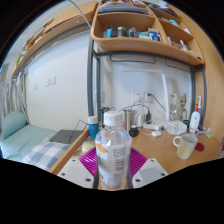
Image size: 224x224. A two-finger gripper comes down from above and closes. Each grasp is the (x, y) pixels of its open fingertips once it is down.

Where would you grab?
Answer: [[150, 135], [162, 133]]

